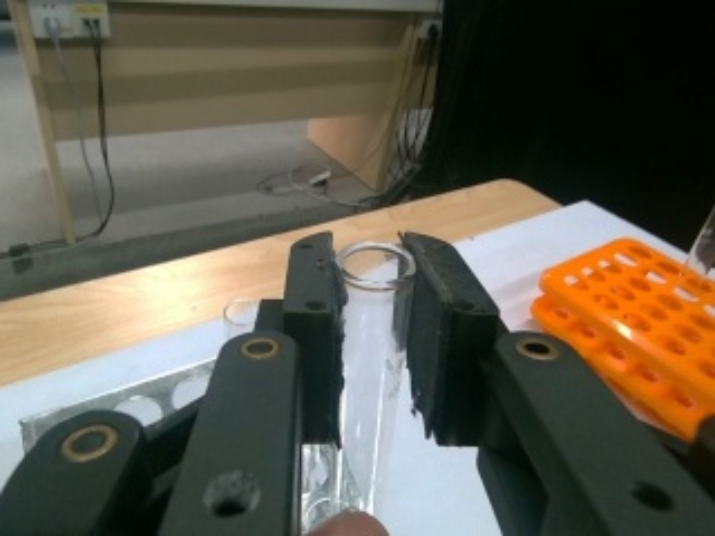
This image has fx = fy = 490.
Q: Tell me how far it is between the point at (412,450) and the point at (318,168). Answer in cm. Round it. Spell it out.
A: One hundred ninety centimetres.
Q: Tell me how far it is between the point at (278,224) and the point at (626,115). Answer in cm. Round it. Spell it out.
A: One hundred five centimetres.
Q: Tell me how far it is between the point at (501,219) and the point at (329,50). Answer in cm. Round it. Spell it out.
A: One hundred twenty-one centimetres.
